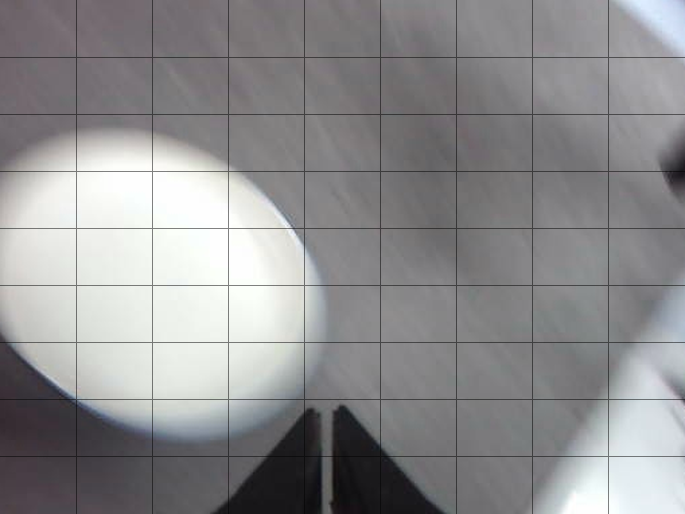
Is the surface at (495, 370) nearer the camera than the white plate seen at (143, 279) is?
Nope

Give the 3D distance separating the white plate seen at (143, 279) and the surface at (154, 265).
About 1.3 cm

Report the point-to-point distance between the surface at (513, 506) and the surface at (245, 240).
About 26.8 cm

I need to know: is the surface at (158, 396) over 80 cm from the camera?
Nope

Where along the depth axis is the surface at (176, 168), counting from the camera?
About 46.4 cm

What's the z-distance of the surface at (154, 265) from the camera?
About 40.7 cm

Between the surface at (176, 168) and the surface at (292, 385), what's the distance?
About 18.7 cm

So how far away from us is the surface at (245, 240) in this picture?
About 45.5 cm

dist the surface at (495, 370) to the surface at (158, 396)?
About 25.9 cm

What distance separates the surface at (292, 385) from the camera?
About 41.5 cm

